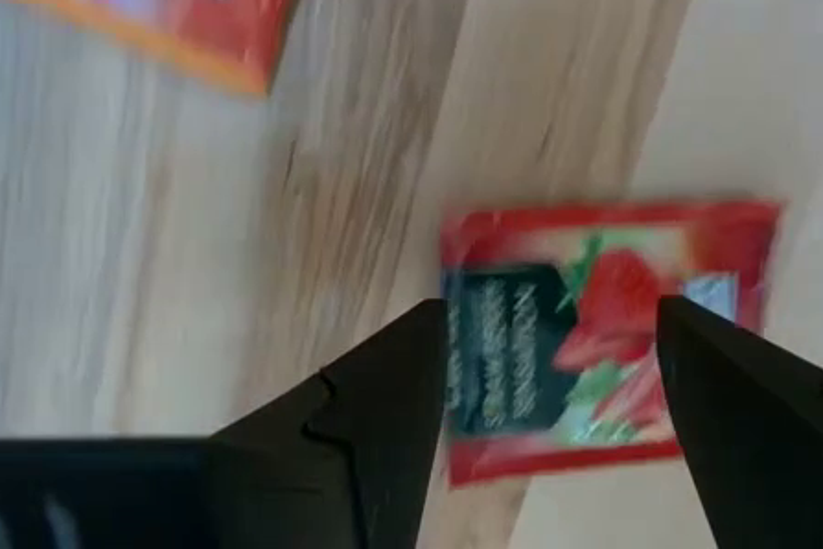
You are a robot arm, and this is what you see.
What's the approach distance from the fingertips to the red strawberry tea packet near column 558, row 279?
0.7 in
